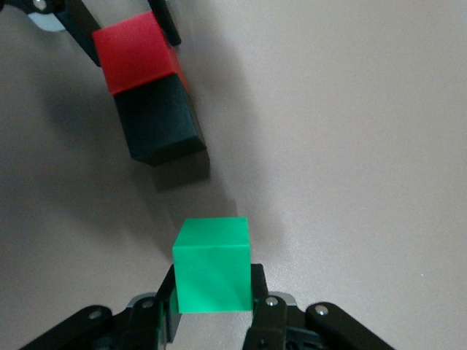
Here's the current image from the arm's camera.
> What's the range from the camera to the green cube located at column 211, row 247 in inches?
That's 4.8 inches.
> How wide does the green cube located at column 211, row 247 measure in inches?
About 1.3 inches.
